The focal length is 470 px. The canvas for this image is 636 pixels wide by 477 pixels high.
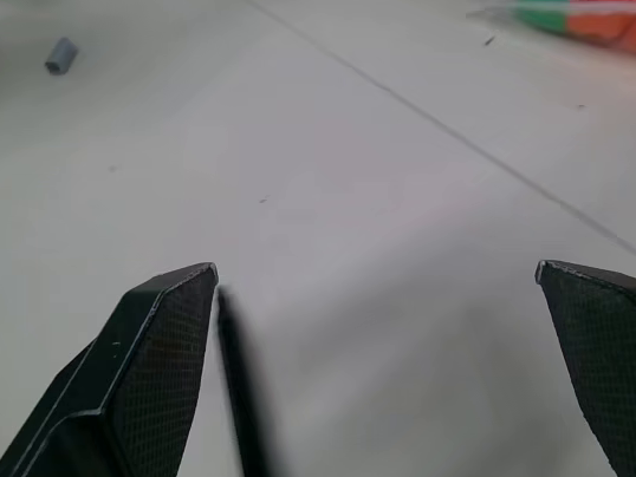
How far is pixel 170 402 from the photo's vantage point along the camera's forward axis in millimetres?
73

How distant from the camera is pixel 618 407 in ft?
0.245

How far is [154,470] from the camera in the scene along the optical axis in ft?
0.217

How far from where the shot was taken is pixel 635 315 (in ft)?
0.236

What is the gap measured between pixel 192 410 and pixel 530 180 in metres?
0.202

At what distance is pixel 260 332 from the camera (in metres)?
0.180

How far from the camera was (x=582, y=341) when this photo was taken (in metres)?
0.087

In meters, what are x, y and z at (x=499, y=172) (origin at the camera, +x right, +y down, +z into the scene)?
(0.090, -0.033, 0.235)

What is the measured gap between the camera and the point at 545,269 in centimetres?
10.3

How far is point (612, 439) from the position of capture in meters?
0.076

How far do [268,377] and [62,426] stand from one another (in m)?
0.117

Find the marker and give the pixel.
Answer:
[246,422]

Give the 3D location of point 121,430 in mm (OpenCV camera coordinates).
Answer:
(-26, 25, 59)
